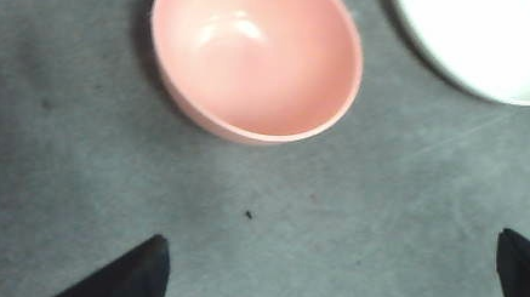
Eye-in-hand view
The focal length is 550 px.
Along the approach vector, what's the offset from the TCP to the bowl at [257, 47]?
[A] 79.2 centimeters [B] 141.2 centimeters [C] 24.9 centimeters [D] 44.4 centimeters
C

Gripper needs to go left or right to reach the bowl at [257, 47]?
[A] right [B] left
B

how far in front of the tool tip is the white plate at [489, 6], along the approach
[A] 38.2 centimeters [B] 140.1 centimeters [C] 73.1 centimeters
A

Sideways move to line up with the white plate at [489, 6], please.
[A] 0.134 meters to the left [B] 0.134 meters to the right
B

